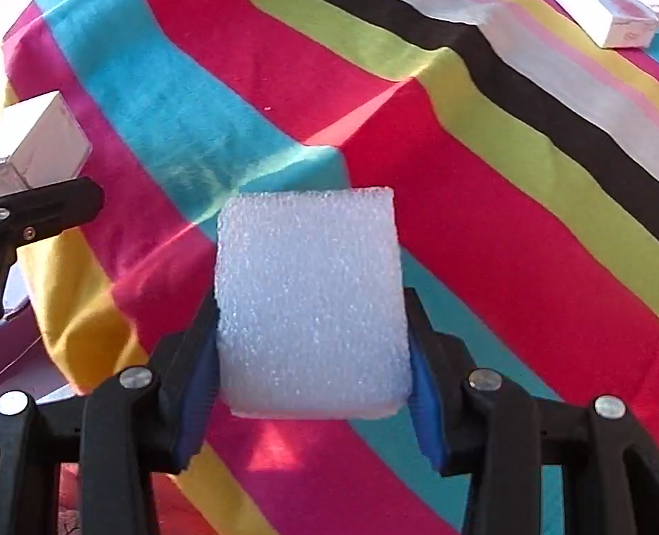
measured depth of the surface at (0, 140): 0.13 meters.
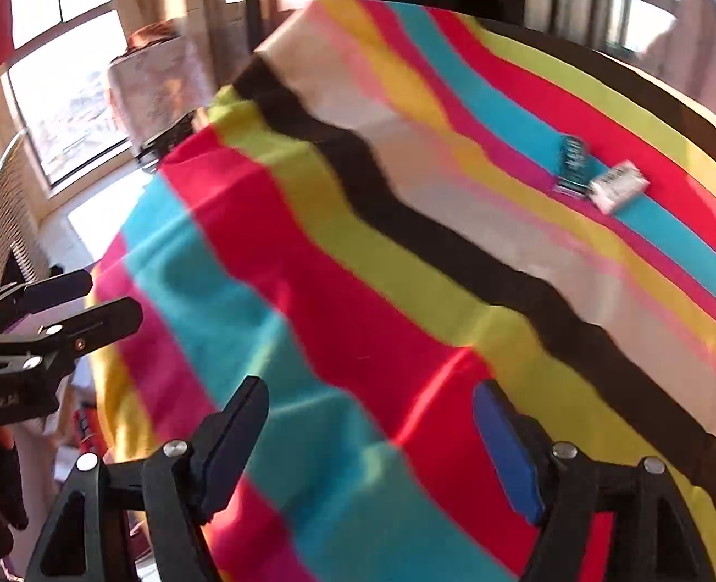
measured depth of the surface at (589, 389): 0.15 meters.
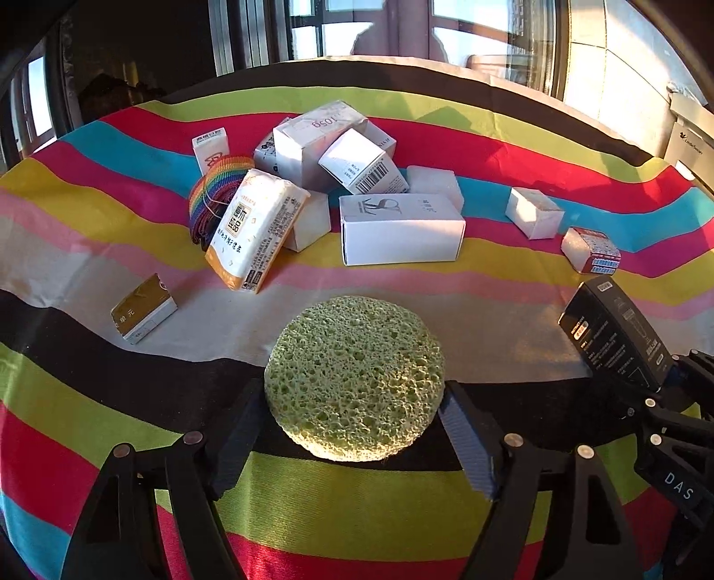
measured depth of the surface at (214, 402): 0.12 meters.
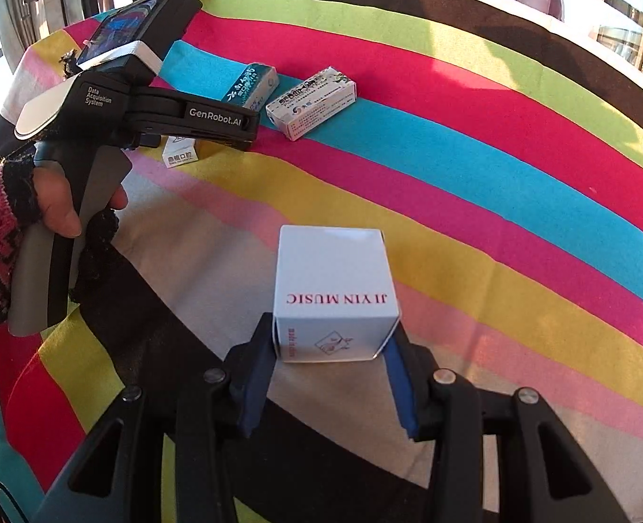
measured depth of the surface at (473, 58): 0.19 meters.
